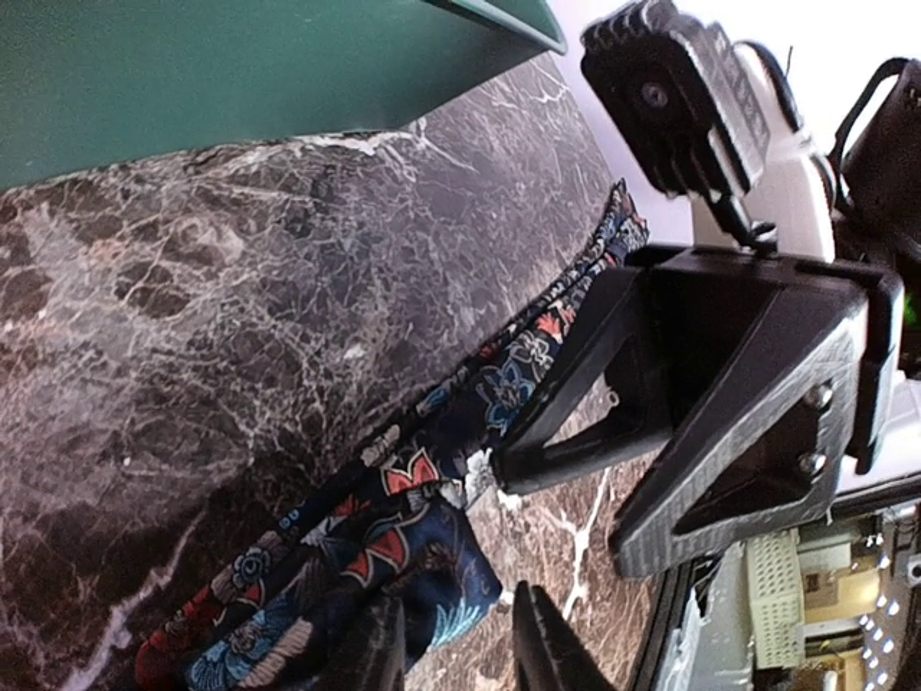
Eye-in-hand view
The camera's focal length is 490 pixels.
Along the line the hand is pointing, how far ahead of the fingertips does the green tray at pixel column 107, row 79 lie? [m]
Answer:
0.015 metres
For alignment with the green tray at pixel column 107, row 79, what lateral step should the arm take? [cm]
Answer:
Left: 6.3 centimetres
